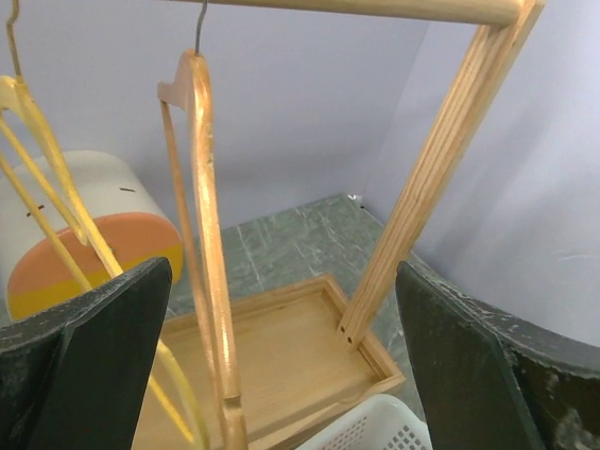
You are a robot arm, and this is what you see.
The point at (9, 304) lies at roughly 48.5 cm from the camera.
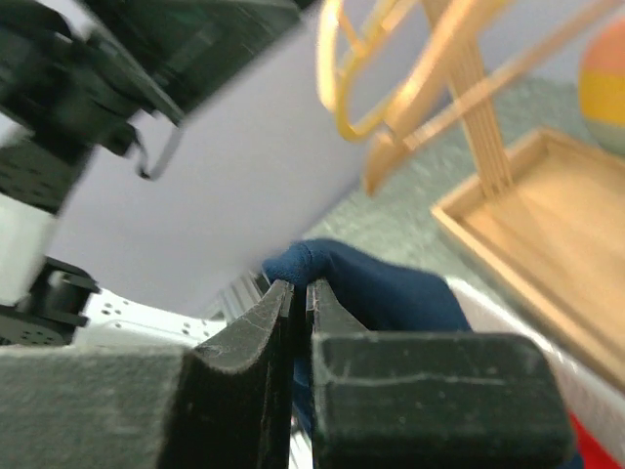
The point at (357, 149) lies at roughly 86.9 cm from the camera.
